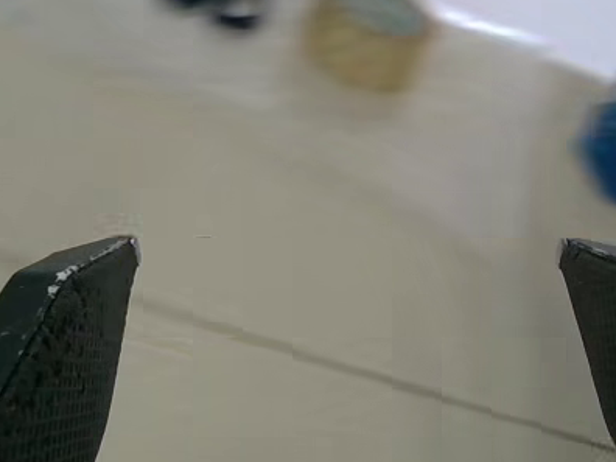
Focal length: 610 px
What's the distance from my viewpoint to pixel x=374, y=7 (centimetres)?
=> Somewhere near 48.5 centimetres.
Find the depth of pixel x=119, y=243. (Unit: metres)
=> Roughly 0.090 metres from the viewpoint.
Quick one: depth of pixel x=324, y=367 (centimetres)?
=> Roughly 29.8 centimetres from the viewpoint.
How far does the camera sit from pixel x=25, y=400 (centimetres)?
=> Depth: 6.2 centimetres.
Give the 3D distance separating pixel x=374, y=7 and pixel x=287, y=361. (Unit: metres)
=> They're about 0.314 metres apart.
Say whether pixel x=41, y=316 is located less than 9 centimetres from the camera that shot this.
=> yes
